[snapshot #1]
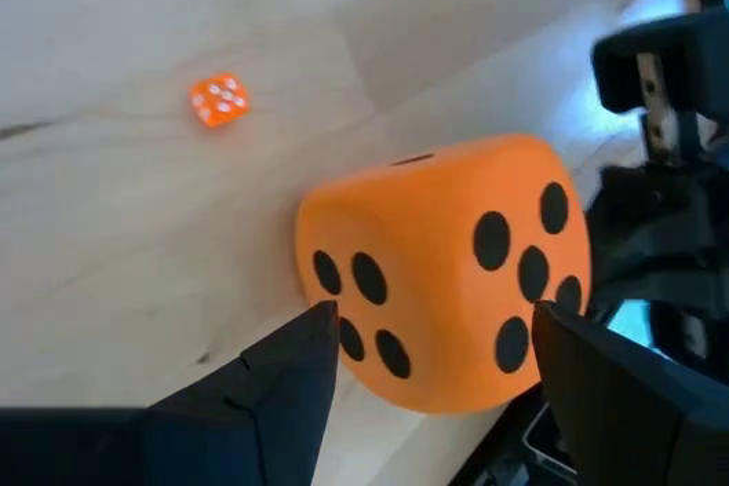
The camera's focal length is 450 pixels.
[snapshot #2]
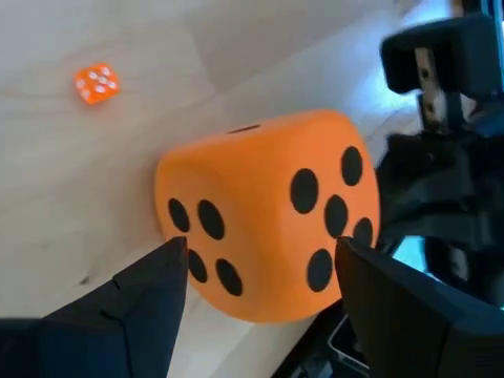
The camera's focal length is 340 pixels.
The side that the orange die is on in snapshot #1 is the left.
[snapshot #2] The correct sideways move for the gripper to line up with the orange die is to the left.
